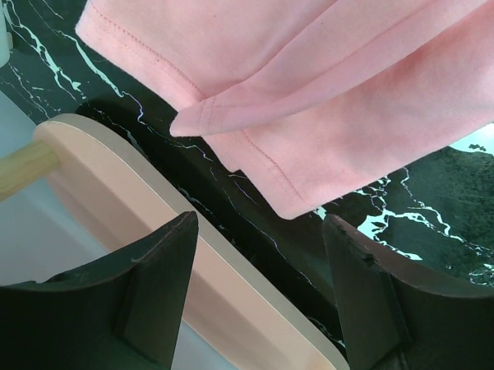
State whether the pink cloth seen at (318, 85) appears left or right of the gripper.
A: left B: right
B
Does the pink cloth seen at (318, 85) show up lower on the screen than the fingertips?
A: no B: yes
A
